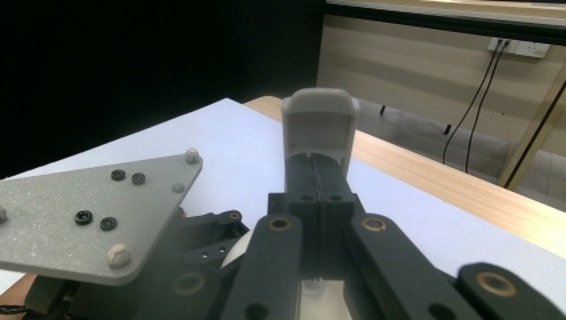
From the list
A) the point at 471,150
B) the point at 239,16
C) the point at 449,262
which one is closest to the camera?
the point at 449,262

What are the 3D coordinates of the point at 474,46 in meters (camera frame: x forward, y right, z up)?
(1.113, 0.742, 0.440)

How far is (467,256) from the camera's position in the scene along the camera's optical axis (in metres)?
0.256

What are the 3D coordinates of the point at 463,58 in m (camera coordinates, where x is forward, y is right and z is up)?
(1.153, 0.726, 0.408)

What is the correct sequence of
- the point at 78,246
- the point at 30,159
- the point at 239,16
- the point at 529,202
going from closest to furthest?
the point at 78,246, the point at 529,202, the point at 30,159, the point at 239,16

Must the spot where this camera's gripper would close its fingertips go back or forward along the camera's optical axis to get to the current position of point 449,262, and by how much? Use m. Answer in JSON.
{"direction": "forward", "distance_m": 0.140}

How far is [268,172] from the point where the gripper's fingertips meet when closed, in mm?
249

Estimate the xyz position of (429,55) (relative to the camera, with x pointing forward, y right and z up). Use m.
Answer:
(1.231, 0.625, 0.446)

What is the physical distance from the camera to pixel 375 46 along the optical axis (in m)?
1.362

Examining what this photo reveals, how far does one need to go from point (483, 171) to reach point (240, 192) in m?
1.510

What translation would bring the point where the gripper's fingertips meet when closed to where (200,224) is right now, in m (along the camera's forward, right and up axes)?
(0.049, -0.054, -0.030)

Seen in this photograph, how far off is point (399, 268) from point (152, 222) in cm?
7.3

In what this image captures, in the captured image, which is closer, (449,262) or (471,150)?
(449,262)

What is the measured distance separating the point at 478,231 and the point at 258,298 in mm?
304

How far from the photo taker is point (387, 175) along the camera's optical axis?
351 mm

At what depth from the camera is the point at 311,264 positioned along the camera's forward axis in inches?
3.28

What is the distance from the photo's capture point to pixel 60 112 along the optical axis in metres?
0.610

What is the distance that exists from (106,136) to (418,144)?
58.76 inches

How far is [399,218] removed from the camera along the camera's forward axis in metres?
0.295

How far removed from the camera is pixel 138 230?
87 millimetres

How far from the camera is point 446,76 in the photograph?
1.225m

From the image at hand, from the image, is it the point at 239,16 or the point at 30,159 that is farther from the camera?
the point at 239,16

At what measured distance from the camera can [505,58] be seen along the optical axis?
1.067 m

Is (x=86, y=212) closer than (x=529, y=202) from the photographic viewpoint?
Yes

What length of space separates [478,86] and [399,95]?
327 millimetres

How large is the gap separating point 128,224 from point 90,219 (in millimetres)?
11

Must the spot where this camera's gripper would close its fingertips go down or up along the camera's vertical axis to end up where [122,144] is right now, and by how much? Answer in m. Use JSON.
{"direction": "up", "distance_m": 0.028}
